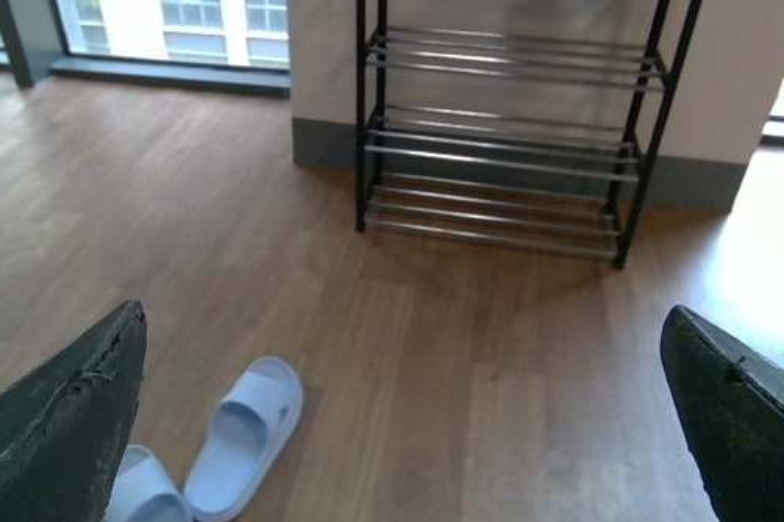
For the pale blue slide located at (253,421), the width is 0.09 m.
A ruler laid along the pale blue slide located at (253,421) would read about 0.20 m.
